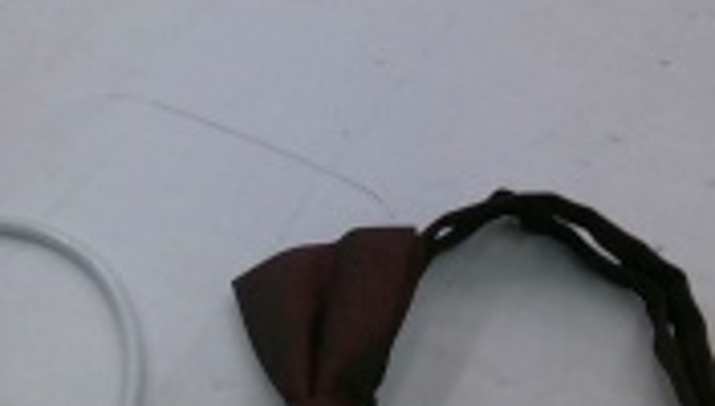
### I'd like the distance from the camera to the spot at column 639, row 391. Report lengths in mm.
The depth is 239mm.

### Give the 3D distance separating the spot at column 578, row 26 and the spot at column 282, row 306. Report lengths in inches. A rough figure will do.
6in

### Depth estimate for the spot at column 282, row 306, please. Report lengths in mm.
Maybe 246mm.

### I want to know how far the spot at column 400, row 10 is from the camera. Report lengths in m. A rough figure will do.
The spot at column 400, row 10 sits about 0.35m away.

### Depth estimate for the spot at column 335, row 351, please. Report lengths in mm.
Looks like 228mm.

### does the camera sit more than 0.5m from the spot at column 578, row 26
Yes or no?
no

